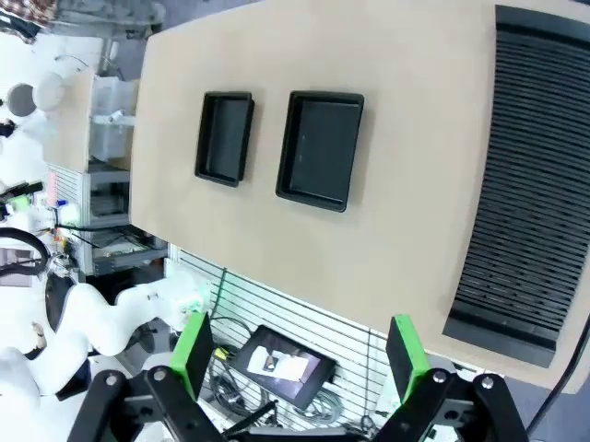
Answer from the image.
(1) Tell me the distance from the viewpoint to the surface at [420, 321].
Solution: 494mm
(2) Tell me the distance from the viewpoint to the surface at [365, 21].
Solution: 474mm
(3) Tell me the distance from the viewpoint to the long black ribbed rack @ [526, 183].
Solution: 363mm
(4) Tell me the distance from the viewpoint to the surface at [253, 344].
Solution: 836mm
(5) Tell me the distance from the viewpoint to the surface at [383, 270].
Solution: 523mm
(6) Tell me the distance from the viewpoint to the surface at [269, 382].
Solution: 744mm
